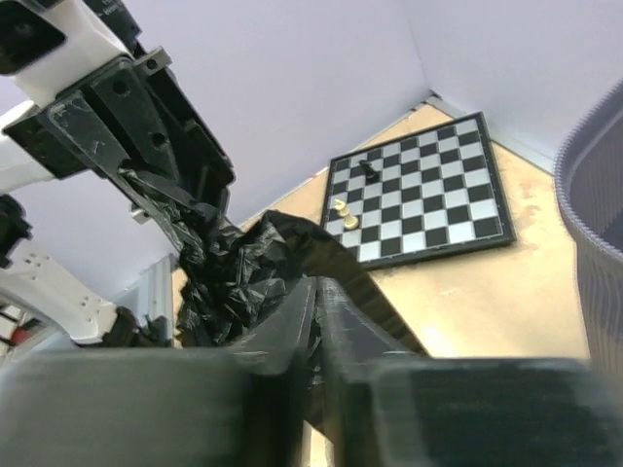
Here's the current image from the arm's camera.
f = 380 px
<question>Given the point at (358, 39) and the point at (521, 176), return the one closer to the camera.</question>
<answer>the point at (521, 176)</answer>
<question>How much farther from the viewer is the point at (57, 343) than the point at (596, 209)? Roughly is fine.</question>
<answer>approx. 656 millimetres</answer>
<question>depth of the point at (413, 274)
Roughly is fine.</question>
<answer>approx. 577 millimetres</answer>
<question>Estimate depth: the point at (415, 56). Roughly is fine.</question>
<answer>approx. 842 millimetres</answer>
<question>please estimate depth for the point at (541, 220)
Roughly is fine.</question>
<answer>approx. 533 millimetres</answer>
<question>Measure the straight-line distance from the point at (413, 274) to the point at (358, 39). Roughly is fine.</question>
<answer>approx. 512 millimetres</answer>
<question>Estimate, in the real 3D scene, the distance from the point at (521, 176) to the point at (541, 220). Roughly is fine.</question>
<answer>approx. 97 millimetres</answer>
